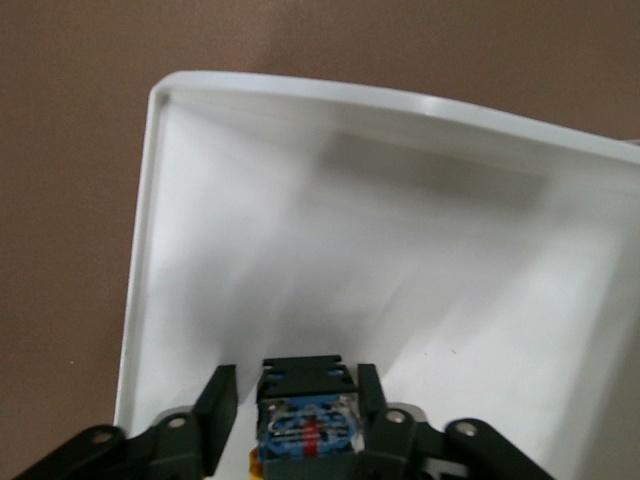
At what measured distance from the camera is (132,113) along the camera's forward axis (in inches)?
7.74

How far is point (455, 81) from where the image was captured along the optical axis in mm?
224

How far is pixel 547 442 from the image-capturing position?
0.740 feet

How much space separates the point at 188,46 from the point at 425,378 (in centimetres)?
21.3

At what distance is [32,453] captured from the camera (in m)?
0.225

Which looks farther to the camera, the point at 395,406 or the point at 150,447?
the point at 395,406

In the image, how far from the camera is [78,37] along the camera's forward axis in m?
0.186

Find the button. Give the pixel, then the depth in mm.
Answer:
(305,415), 133 mm

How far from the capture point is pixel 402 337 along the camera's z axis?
200mm

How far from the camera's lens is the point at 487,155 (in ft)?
0.547

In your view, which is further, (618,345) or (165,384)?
(618,345)

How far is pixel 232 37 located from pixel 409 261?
0.146 m

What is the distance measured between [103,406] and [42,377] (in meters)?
0.037

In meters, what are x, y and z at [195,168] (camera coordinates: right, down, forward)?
(-0.050, -0.029, 0.153)

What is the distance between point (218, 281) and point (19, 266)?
0.391ft

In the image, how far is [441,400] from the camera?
21.1cm

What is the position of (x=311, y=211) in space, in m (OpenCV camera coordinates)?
(-0.005, -0.014, 0.176)

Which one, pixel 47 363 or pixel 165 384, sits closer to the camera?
pixel 165 384
